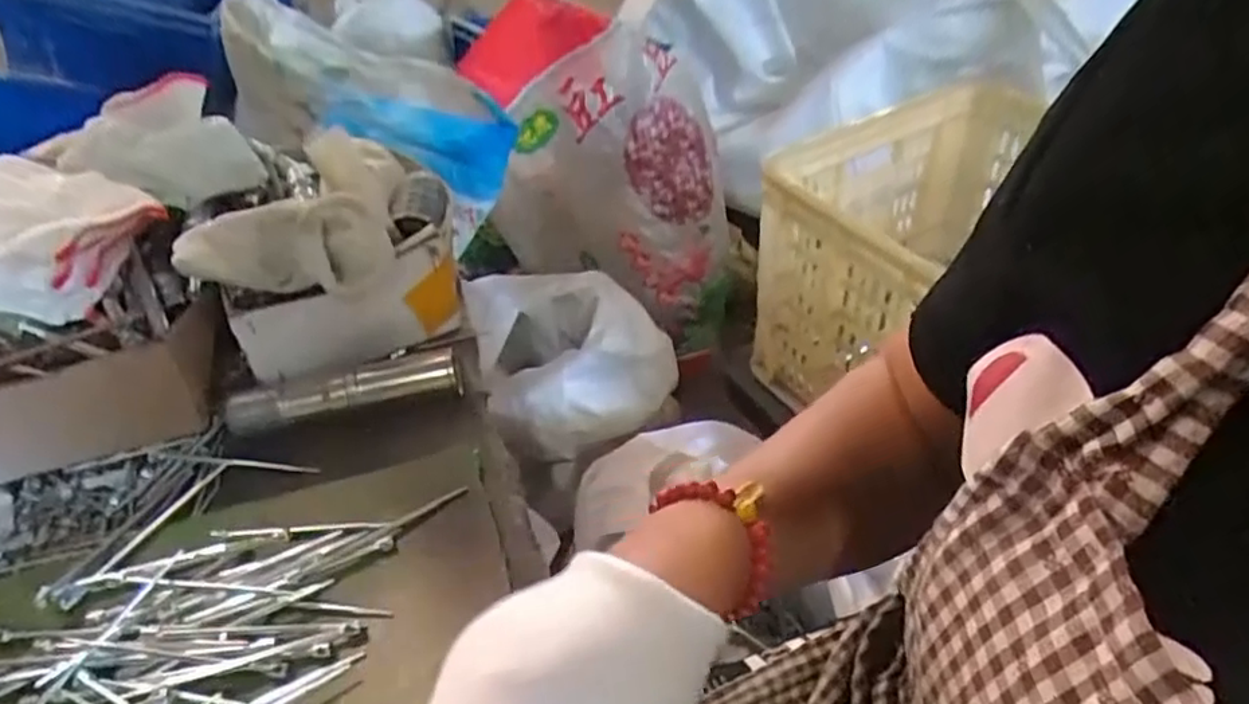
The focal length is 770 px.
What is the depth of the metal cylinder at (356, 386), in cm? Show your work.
Edge pixels: (222, 416), (460, 367)
Real size ≈ 13.5 cm
Size in pixels = √((460 - 222)² + (416 - 367)²) = 243 px
Distance = focal length · real size / size in pixels = 770 · 13.5 / 243 = 42.8 cm
